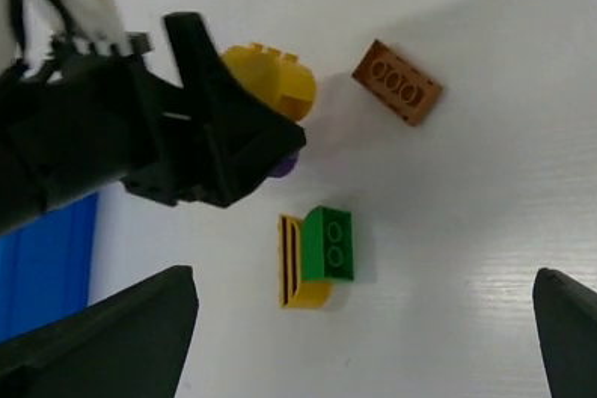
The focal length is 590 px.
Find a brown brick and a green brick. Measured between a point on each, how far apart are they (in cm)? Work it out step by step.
Brown brick: at (407, 91), depth ≈ 38.5 cm
Green brick: at (327, 226), depth ≈ 38.2 cm
Difference in the image plane ≈ 10.2 cm
Depth difference = 38.5 − 38.2 = 0.3 cm
Straight-line distance = √(difference in the image plane² + depth difference²) = √(10.2² + 0.3²) = 10.2 cm
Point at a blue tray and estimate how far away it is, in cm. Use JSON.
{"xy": [21, 282], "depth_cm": 52.1}
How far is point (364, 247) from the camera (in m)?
0.394
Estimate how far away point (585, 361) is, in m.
0.111
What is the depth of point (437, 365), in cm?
34.9
